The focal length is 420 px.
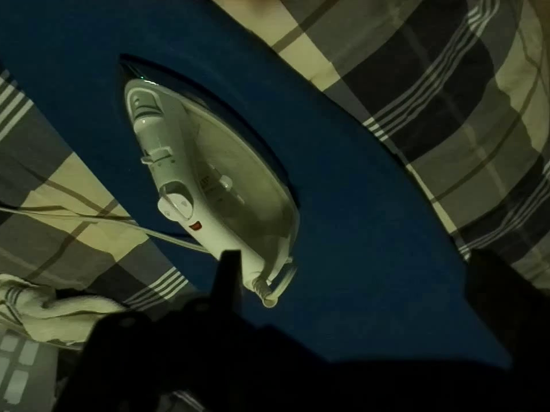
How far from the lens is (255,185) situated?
17.96 inches

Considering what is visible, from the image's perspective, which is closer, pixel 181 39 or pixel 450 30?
pixel 181 39

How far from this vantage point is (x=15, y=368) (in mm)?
665

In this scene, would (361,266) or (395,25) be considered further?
(361,266)

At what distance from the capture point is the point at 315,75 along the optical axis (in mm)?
443

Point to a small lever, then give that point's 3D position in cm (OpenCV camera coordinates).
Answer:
[157, 155], at (-10.2, -4.4, 36.8)

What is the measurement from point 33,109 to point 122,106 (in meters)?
0.093

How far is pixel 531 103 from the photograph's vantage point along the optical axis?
0.566 m

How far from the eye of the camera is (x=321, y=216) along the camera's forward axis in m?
0.547

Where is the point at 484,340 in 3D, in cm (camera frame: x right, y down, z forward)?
(38.3, 24.6, 76.5)

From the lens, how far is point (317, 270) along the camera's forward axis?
0.617 m

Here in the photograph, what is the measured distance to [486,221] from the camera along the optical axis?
23.83 inches

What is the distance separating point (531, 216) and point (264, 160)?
1.437ft

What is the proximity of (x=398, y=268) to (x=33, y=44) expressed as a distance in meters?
0.527

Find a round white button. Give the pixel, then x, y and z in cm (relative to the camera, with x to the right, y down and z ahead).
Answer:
[176,208], at (-8.4, 0.2, 35.9)

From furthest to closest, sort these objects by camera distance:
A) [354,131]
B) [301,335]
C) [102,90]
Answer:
[301,335], [354,131], [102,90]

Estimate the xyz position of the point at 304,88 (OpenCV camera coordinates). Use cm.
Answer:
(3.1, -12.4, 44.4)

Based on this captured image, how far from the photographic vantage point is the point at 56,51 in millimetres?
398

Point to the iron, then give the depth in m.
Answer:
[252, 206], 0.460 m

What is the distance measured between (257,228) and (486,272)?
12.71 inches
